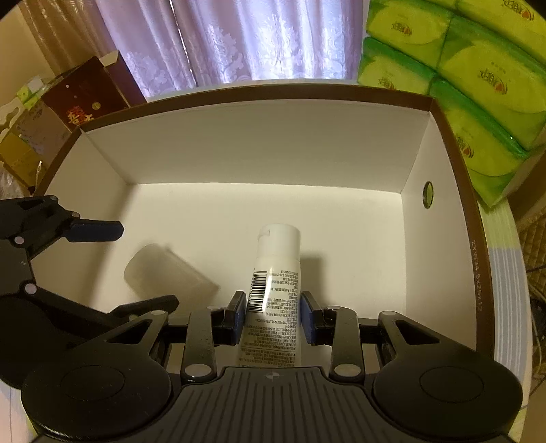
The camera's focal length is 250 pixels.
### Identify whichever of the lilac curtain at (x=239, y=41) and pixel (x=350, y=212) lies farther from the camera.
lilac curtain at (x=239, y=41)

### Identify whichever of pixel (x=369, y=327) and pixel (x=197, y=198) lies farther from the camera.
pixel (x=197, y=198)

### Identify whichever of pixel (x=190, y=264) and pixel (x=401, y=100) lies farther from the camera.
pixel (x=190, y=264)

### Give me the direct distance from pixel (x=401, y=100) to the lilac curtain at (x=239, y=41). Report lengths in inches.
47.1

